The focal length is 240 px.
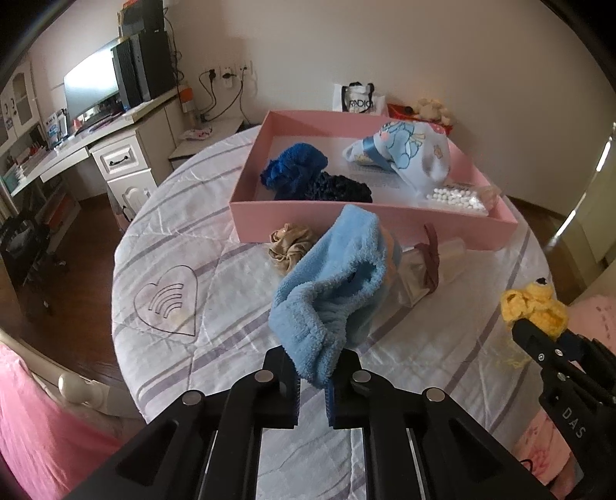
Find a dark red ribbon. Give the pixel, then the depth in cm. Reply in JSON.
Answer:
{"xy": [431, 258], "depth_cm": 17.2}

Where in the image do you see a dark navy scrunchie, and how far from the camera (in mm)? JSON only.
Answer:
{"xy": [331, 189], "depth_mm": 208}

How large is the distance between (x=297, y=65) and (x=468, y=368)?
1.380m

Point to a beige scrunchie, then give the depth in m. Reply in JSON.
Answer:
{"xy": [287, 246], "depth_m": 0.179}

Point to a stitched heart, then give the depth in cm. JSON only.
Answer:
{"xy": [168, 300], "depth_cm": 17.9}

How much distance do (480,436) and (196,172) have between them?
374mm

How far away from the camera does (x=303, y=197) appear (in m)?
0.224

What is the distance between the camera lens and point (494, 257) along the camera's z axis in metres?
0.213

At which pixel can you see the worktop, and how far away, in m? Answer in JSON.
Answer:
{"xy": [185, 239], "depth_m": 0.218}

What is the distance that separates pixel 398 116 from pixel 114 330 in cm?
134.1

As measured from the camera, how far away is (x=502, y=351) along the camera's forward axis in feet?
0.491

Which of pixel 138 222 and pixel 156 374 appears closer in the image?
pixel 156 374

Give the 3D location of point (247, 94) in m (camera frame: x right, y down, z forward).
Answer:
(-0.332, -0.954, 1.027)

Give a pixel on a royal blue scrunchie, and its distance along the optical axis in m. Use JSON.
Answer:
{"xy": [295, 165], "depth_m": 0.215}

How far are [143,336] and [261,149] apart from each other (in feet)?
0.829

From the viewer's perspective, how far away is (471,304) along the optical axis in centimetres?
17.8

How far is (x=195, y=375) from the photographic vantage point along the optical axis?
0.477 ft

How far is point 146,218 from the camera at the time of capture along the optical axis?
0.242 m

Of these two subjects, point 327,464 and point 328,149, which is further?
point 328,149

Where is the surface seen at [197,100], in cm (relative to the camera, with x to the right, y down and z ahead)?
(-62.6, -95.0, 100.2)

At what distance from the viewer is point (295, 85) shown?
3.311 ft

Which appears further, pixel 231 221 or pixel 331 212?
pixel 231 221

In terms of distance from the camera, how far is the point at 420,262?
0.570 feet
